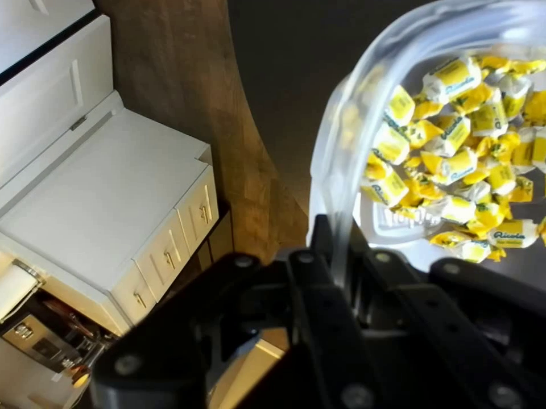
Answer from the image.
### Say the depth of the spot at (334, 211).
15.7 cm

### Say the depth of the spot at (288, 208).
242.0 cm

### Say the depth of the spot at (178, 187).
218.3 cm

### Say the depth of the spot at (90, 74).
214.9 cm

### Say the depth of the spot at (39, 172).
220.0 cm

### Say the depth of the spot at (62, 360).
273.2 cm

